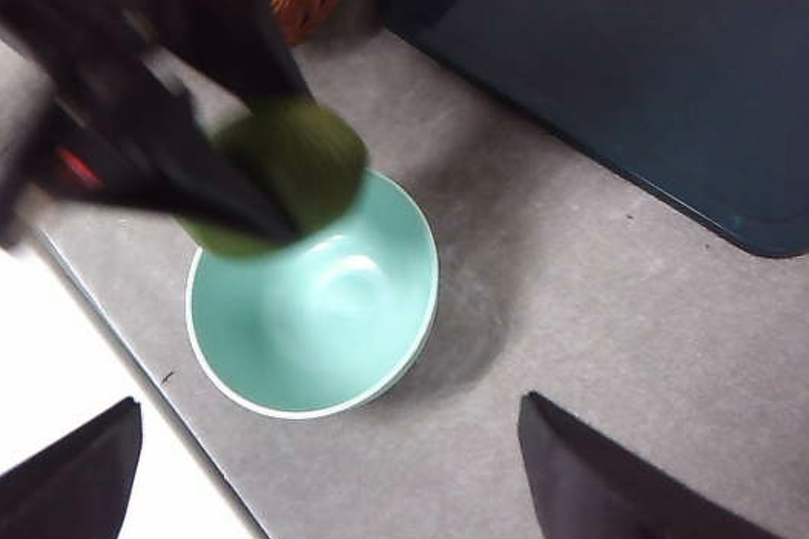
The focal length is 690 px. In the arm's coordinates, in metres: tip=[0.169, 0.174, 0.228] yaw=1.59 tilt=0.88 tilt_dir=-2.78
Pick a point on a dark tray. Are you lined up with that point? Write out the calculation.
Dark tray: pixel (625, 31)
Where the gripper would land, going straight down: (506, 513)
Gap right in the image ≈ 0.084 m
Gap up in the image ≈ 0.226 m
Image right, in the arm's axes = (cos(yaw), sin(yaw)) = (cos(1.59), sin(1.59)) = (-0.019, 1.000)
Image up, in the arm's axes = (-sin(yaw), cos(yaw)) = (-1.000, -0.019)
Move = gap right * image right + gap up * image up = 0.084 * (-0.019, 1.000) + 0.226 * (-1.000, -0.019) = (-0.228, 0.080) m
Goal = tip + move = (0.169, 0.174) + (-0.228, 0.080) = (-0.059, 0.254) m
Distance to move = sqrt((-0.228)^2 + 0.080^2) = 0.242 m
Lined up (within 0.02 m)? 0.242 >= 0.02, so no
